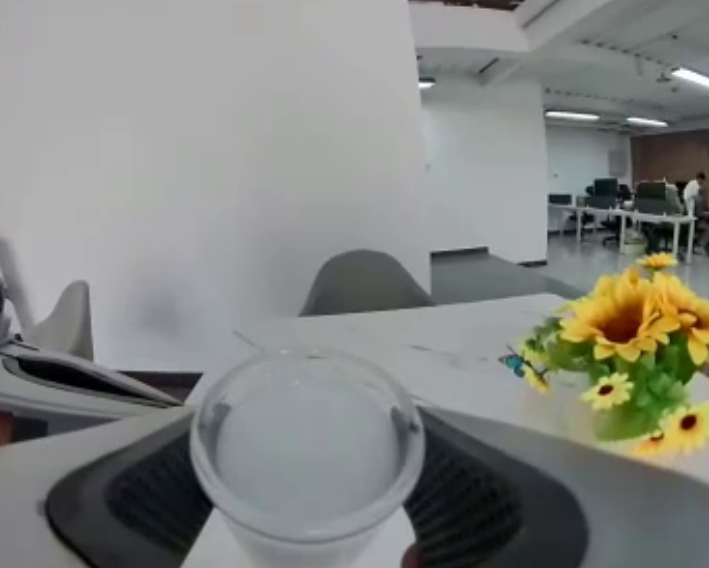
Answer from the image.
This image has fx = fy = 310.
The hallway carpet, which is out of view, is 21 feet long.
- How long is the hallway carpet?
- The hallway carpet is 21 feet long.
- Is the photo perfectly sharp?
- No, it looks somewhat soft and grainy, especially in the background.
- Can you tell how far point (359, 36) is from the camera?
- 117.5 cm
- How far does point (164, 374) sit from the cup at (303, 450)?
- 180.4 cm
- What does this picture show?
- A clear, round-rimmed cup is seen close up in front of a white table with yellow artificial-looking flowers, with an office area in the background.
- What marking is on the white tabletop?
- Thin grey marble-like veins
